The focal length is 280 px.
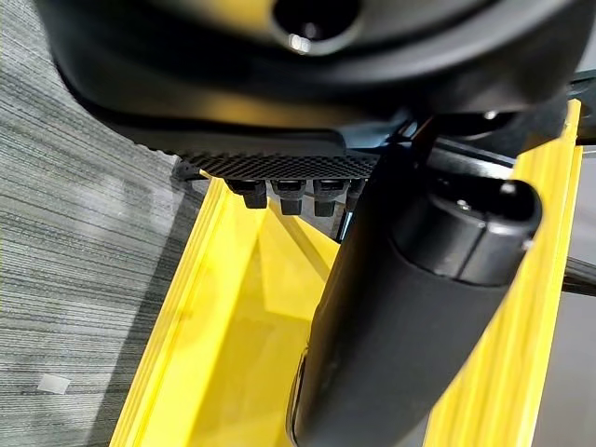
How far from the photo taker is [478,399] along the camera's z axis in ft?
0.591

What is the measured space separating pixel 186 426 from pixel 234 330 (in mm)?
148

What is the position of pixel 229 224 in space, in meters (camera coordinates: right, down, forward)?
(-0.124, -0.012, 0.425)

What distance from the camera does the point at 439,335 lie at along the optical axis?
0.064 meters

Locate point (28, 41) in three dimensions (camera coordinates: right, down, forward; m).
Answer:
(-0.416, -0.281, 0.396)

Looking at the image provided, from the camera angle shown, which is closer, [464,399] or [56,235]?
[464,399]

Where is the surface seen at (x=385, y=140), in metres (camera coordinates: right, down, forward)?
(0.017, -0.021, 0.063)

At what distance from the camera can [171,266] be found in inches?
21.81

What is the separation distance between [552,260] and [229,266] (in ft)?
1.253

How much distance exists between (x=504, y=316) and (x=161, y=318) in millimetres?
412

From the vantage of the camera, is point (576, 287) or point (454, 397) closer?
point (454, 397)

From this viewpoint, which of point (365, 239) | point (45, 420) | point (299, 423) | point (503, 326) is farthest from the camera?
point (45, 420)

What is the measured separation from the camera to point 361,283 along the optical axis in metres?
0.064

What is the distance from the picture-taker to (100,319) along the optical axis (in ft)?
1.594

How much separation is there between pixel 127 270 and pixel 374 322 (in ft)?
1.848

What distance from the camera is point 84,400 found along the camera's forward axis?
1.575ft

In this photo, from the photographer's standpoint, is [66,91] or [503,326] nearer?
[503,326]

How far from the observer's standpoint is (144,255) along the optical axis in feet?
1.708

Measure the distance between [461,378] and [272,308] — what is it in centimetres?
35.8

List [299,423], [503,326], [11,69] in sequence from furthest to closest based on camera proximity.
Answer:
[11,69], [503,326], [299,423]

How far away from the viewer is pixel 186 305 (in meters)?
0.394

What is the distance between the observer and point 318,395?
80 mm

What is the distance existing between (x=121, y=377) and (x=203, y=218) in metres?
0.358
